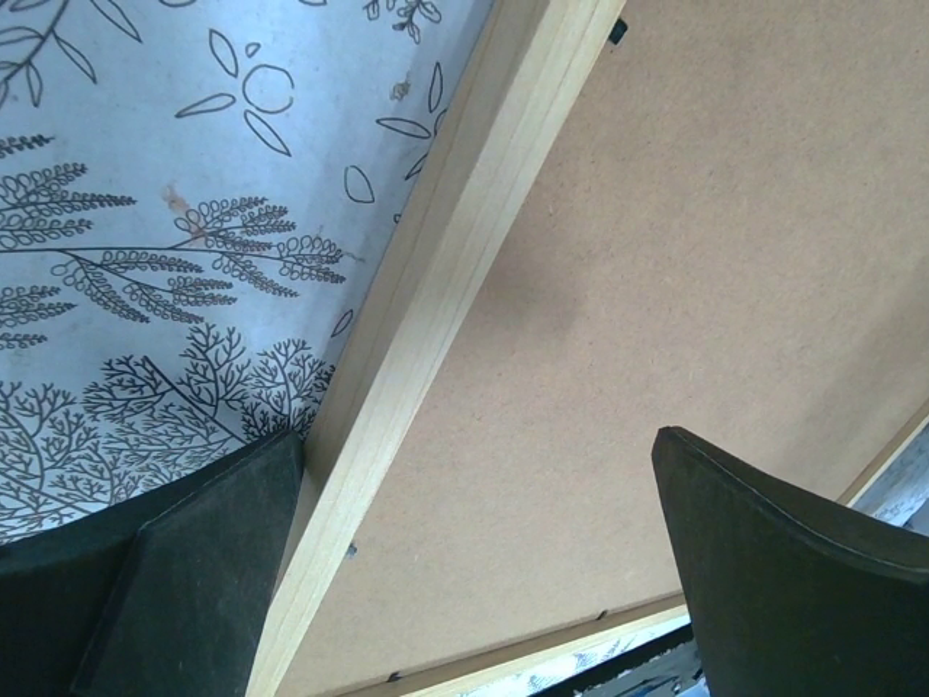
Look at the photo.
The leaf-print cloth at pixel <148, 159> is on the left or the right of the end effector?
left

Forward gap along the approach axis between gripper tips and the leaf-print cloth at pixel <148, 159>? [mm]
6

